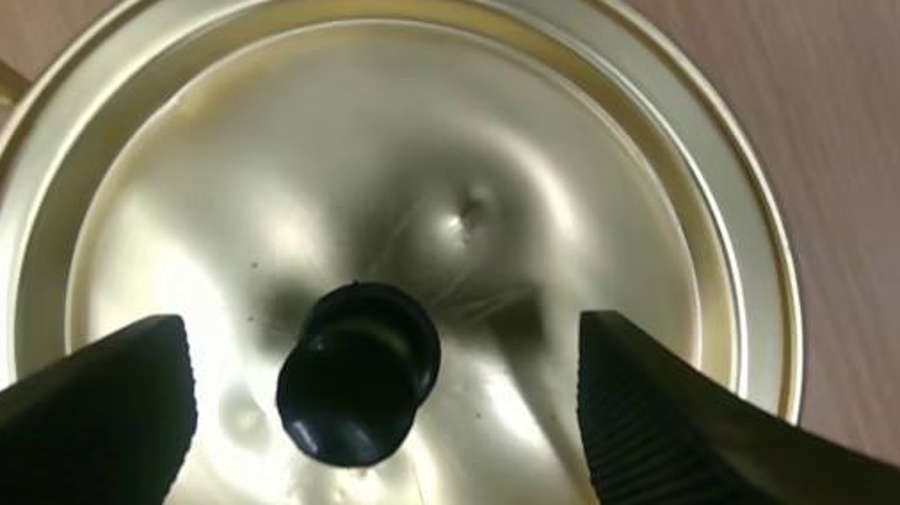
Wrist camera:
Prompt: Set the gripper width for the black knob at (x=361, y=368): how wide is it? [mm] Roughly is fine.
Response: Approximately 24 millimetres.

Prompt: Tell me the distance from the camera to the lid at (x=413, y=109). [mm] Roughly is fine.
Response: Approximately 148 millimetres.

